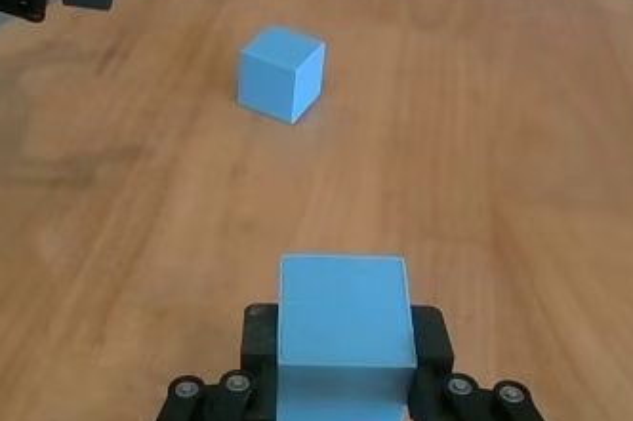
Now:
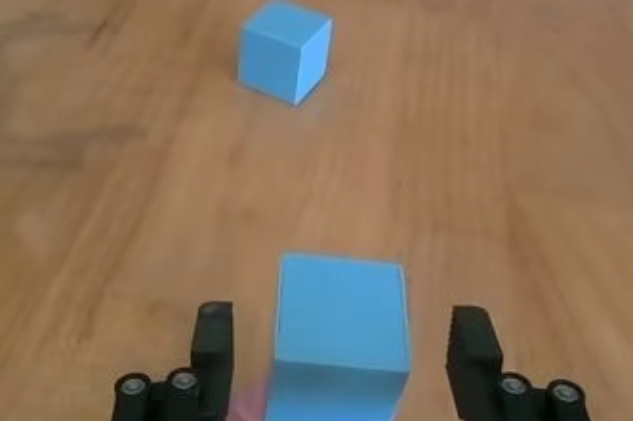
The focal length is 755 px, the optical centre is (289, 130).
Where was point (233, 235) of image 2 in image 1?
[234, 246]
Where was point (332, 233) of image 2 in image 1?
[326, 243]
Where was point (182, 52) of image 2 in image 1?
[186, 76]
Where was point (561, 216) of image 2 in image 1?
[543, 223]
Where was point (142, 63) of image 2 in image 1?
[148, 88]
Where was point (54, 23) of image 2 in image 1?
[66, 52]
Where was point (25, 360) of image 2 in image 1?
[44, 363]
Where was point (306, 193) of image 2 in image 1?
[302, 206]
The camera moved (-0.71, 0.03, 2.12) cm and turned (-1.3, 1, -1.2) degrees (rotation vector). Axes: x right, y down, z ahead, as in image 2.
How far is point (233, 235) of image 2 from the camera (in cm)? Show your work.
In image 1: (234, 246)
Lens distortion: small
With the camera's turn undone = (234, 246) rotated by (1.3, -1, 1.2) degrees = (219, 227)
Disparity in x = 219 − 233 = -14 px
Pixels from centre = 219 − 289 = -70 px
Depth = (focal length × move right − pixels from centre × move ahead) / disparity = (755 × (-0.71) − (-70) × 2.12) / (-14) = (-536.05 − (-148.4)) / (-14) = -387.65 / (-14) = 27.7 cm
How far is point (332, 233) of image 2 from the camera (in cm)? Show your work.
In image 1: (326, 243)
Lens distortion: small
With the camera's turn undone = (326, 243) rotated by (1.3, -1, 1.2) degrees = (311, 226)
Disparity in x = 311 − 332 = -21 px
Pixels from centre = 311 − 289 = 22 px
Depth = (focal length × move right − pixels from centre × move ahead) / disparity = (755 × (-0.71) − 22 × 2.12) / (-21) = (-536.05 − 46.64) / (-21) = -582.69 / (-21) = 27.7 cm
